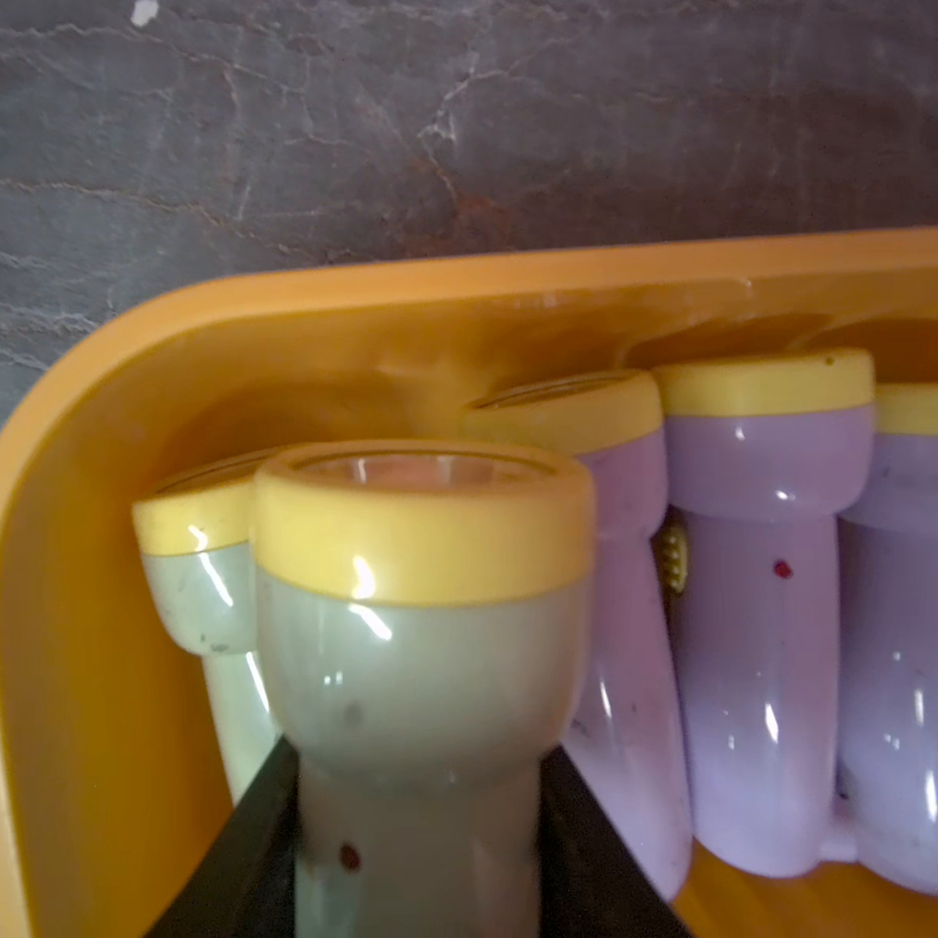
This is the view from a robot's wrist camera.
> sideways offset the orange tray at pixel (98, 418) vs gripper
(Unit: centimetres) Number only. Use signs: + is left.
5.1
> Find the gripper-frame vertical offset from the pointing axis to the orange tray. (Unit: centimetres) Number only. Positive means down.
-5.5
